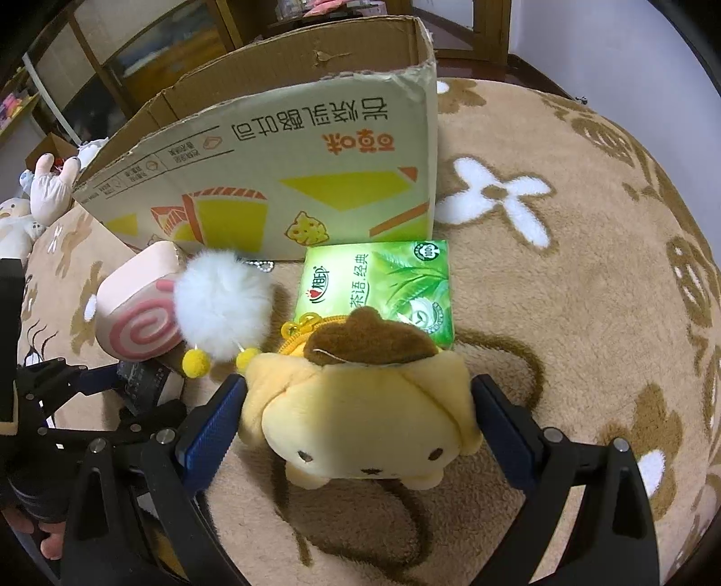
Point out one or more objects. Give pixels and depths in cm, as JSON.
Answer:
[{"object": "yellow dog plush", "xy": [361, 419], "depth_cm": 8.5}]

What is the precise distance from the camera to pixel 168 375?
140 millimetres

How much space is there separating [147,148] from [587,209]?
0.271m

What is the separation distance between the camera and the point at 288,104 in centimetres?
7.2

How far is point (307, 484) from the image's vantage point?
10.2 centimetres

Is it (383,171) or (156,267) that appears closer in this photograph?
(383,171)

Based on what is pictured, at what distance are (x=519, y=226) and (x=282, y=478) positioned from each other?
203 mm

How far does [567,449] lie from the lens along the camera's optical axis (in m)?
0.055

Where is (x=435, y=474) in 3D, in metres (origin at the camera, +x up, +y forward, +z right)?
(-0.073, 0.096, 0.032)

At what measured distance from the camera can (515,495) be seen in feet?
0.319

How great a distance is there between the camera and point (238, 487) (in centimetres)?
12.4

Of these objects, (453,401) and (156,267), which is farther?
(156,267)

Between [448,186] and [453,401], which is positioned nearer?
[453,401]

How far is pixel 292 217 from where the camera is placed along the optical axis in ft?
0.430

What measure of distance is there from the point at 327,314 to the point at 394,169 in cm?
6.8

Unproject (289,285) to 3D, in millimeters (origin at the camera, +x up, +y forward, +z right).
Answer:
(9, 169, -43)

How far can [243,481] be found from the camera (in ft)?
0.410

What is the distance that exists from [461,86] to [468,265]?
0.245m
